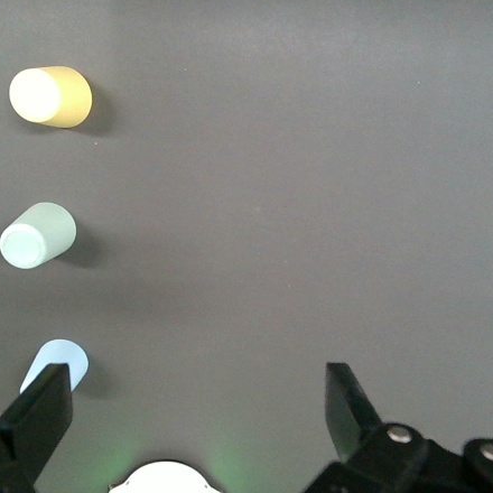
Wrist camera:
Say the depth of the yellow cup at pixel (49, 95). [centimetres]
about 46.9 cm

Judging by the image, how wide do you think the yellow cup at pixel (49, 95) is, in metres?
about 0.065 m

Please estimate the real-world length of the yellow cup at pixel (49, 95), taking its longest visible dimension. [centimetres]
about 10.0 cm

